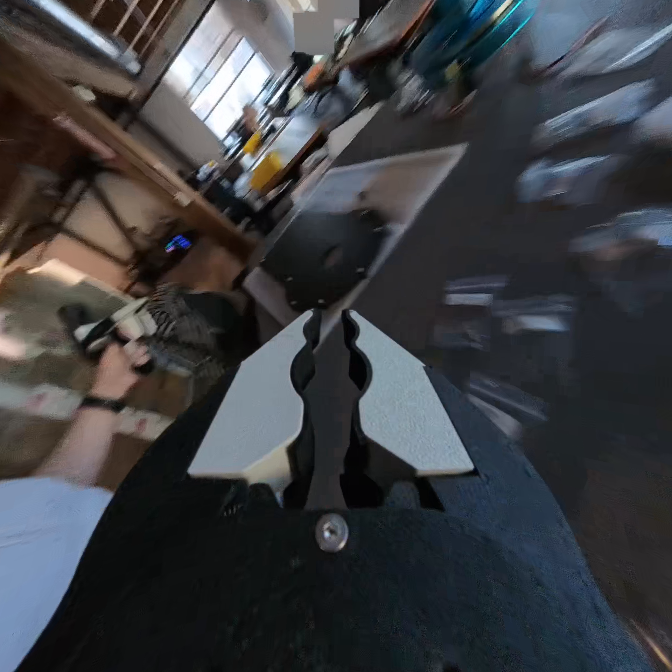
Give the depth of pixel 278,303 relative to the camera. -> 411 millimetres
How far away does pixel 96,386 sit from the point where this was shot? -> 529 millimetres
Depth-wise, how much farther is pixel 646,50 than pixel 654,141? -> 38 millimetres
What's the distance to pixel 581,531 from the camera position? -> 121 millimetres
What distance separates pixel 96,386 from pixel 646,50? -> 820 millimetres
